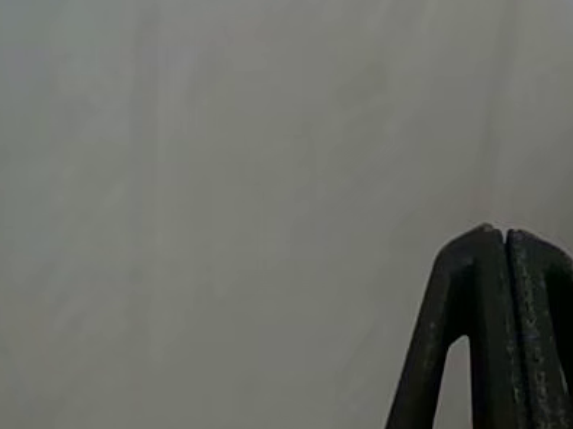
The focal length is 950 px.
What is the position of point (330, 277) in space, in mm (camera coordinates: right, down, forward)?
(29, 41, 613)

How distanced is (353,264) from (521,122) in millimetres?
139

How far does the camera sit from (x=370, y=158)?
23.15 inches

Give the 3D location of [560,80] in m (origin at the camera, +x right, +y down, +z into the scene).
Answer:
(0.168, -0.082, 0.571)

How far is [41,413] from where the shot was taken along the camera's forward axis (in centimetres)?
64.6

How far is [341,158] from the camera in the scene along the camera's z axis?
1.930ft

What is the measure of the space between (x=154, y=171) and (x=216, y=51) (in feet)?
0.27

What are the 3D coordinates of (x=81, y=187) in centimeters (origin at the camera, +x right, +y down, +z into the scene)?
(-12.1, -1.4, 59.5)

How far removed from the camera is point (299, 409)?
25.40 inches

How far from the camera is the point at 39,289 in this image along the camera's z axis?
2.023 feet

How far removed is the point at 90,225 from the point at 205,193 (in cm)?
7.3

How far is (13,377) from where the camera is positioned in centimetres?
63.7

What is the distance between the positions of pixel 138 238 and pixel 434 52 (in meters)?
0.21

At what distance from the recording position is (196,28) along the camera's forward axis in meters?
0.56

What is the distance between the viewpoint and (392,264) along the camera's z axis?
2.003 ft

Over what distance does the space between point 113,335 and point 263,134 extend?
0.544 ft

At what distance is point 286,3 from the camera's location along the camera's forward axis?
0.56 meters
